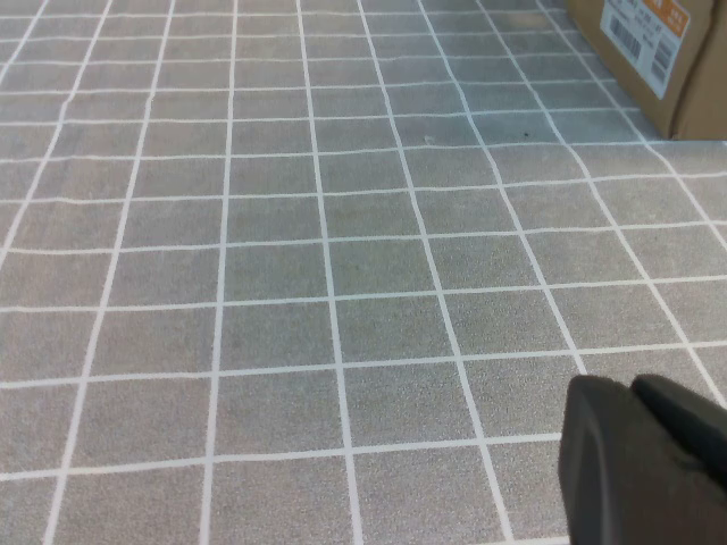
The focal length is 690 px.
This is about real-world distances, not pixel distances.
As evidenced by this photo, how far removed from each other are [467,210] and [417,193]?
28 mm

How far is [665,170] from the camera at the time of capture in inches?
15.01

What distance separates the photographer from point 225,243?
324 mm

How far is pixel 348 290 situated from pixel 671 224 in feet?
0.556

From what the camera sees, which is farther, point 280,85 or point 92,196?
point 280,85

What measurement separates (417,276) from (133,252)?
0.130m

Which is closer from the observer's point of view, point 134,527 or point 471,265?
point 134,527

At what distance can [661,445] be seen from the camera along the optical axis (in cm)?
8.9

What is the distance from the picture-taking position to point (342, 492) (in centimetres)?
23.2

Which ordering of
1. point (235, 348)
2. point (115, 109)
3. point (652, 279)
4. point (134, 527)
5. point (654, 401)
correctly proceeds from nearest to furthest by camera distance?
point (654, 401) → point (134, 527) → point (235, 348) → point (652, 279) → point (115, 109)

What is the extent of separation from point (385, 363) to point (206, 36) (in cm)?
31.6

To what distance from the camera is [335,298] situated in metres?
0.300

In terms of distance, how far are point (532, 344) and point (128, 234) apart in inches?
7.50

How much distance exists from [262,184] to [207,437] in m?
0.156

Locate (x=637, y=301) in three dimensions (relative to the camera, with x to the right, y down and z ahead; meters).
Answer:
(0.122, 0.006, 0.305)

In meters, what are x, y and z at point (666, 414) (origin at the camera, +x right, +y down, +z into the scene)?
(0.043, 0.018, 0.096)

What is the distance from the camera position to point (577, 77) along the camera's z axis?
45.7 centimetres

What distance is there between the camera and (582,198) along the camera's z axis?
1.180 ft

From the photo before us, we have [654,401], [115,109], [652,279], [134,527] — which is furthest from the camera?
[115,109]

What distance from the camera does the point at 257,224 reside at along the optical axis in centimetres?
33.5

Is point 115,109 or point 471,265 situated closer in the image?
point 471,265

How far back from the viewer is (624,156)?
390 millimetres

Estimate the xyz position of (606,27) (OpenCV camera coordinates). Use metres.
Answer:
(0.164, -0.173, 0.462)
